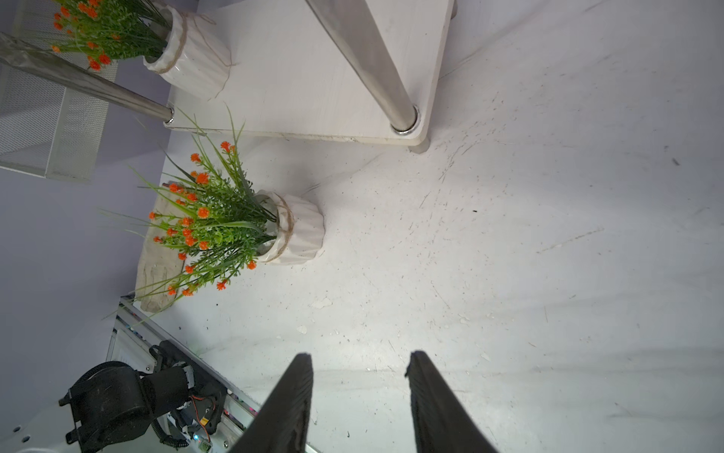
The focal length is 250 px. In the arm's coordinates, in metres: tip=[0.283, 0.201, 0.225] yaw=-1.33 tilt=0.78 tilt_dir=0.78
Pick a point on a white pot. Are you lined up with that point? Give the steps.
White pot: pixel (300, 221)
Spot straight below the gripper: (446, 304)
Error right in the image: about -0.160 m
Error up in the image: about 0.090 m
Image right, in the arm's axes = (cos(yaw), sin(yaw)) = (cos(-1.33), sin(-1.33)) = (0.238, -0.971)
Image up, in the arm's axes = (-sin(yaw), cos(yaw)) = (0.971, 0.238)
Move = error right * image right + error up * image up = -0.160 * (0.238, -0.971) + 0.090 * (0.971, 0.238) = (0.049, 0.177) m
Goal = tip + move = (0.283, 0.201) + (0.049, 0.177) = (0.332, 0.378) m
Distance to move = sqrt(0.049^2 + 0.177^2) = 0.184 m
Lined up (within 0.02 m)? 0.184 >= 0.02, so no
